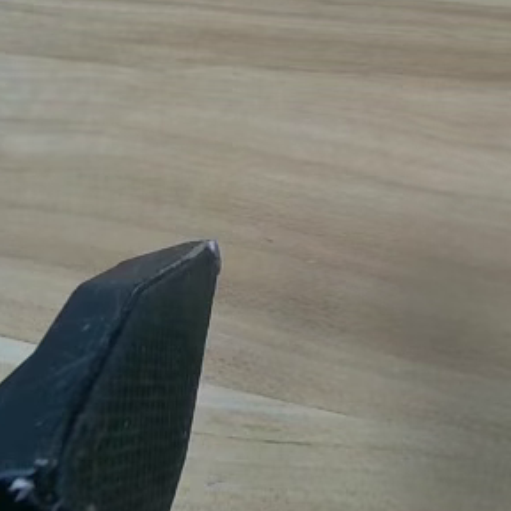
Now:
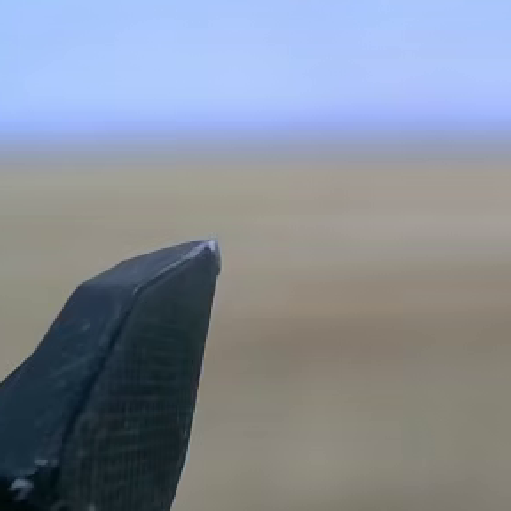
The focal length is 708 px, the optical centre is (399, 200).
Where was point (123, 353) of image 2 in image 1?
on the gripper
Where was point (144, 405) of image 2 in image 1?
on the gripper
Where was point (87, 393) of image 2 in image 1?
on the gripper
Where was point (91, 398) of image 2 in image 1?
on the gripper
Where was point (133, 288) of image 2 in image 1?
on the gripper
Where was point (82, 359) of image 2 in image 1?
on the gripper
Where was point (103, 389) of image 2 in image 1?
on the gripper
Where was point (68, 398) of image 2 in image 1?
on the gripper
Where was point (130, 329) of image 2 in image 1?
on the gripper
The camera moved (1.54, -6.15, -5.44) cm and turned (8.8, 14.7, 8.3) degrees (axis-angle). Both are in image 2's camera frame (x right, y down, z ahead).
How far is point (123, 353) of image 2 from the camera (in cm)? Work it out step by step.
In image 1: it moves with the camera, so can't triangulate
Depth by eye ≈ 6.7 cm
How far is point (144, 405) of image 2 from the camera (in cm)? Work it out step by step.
In image 1: it moves with the camera, so can't triangulate
Depth by eye ≈ 7.1 cm
